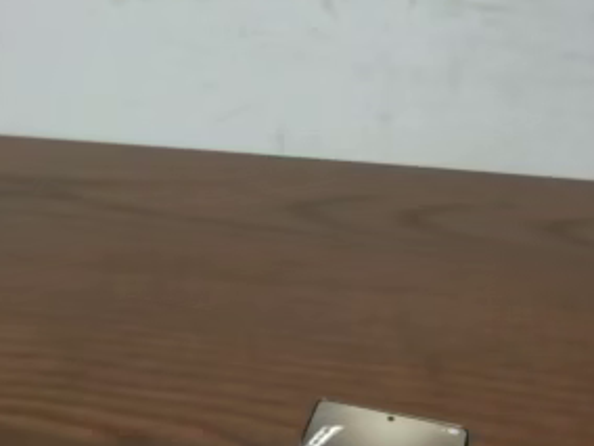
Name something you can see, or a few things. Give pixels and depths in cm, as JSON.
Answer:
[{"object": "plain white wall", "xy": [517, 19], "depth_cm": 55.4}]

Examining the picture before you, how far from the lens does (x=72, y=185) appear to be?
554 mm

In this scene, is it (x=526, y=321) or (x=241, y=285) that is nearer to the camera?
(x=526, y=321)

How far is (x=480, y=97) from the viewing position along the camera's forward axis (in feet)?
1.901

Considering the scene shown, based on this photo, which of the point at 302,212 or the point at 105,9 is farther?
the point at 105,9

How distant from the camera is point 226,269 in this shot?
1.479ft

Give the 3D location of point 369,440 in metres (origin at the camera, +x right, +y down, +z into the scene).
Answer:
(0.034, 0.102, 0.311)

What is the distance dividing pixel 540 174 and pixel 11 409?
46.9 centimetres

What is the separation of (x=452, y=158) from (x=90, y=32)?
32.4cm

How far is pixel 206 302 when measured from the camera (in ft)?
1.375

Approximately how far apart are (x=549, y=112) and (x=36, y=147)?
1.467 ft

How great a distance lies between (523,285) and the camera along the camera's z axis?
44.1 cm

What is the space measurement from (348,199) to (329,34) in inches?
5.43

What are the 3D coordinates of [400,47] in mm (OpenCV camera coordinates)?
(87, -144, 567)

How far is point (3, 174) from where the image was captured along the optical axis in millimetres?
566

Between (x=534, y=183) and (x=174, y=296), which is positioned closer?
(x=174, y=296)

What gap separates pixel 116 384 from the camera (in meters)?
0.353

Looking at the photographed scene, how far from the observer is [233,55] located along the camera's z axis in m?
0.583
